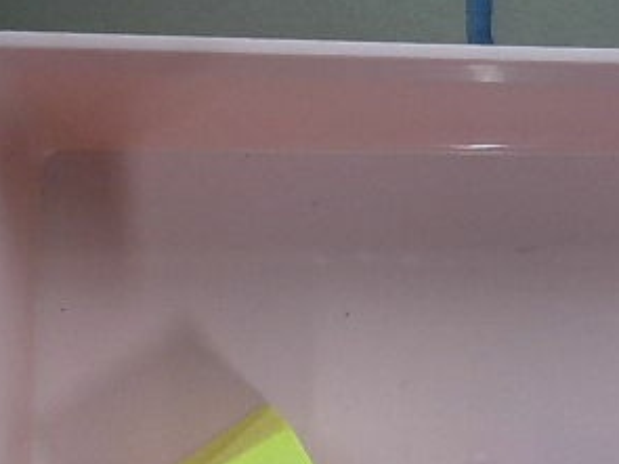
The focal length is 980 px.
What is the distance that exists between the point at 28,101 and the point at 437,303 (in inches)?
6.26

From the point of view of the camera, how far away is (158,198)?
340mm

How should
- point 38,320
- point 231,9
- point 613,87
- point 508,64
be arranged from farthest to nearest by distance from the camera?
point 231,9 → point 38,320 → point 613,87 → point 508,64

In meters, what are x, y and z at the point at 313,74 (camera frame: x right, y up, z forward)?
(0.001, 0.043, 0.265)

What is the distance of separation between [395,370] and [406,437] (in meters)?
0.023

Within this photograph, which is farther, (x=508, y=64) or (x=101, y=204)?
(x=101, y=204)

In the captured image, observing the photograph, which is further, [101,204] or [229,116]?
[101,204]

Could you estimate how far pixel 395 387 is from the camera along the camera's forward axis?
346mm

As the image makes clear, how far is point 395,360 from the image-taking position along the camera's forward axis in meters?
0.347

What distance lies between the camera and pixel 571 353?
0.358 meters

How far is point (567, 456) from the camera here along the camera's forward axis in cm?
35.4

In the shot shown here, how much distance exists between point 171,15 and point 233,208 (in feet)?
0.242

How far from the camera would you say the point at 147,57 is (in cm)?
24.8

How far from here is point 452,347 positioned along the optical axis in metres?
0.351

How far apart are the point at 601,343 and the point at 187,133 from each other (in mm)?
168

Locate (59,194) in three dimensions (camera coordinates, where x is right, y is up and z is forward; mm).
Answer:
(-86, 13, 334)

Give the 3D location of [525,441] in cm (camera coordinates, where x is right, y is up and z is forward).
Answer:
(7.7, -7.4, 35.2)

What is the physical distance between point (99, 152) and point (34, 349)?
7.0cm

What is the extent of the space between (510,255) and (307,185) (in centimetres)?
7.9

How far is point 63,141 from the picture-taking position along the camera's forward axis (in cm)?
32.7

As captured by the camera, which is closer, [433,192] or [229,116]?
[229,116]

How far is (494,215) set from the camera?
358 mm

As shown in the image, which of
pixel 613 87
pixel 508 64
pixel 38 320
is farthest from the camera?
pixel 38 320
